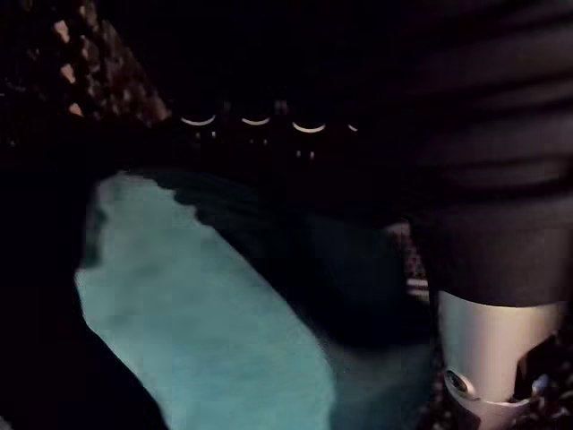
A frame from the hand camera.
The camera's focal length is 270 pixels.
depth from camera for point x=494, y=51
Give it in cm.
About 4.3 cm.

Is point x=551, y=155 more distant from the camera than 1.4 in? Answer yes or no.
Yes.

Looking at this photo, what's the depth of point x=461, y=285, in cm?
About 6.9 cm.

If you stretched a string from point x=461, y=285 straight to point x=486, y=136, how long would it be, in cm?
About 3.8 cm.

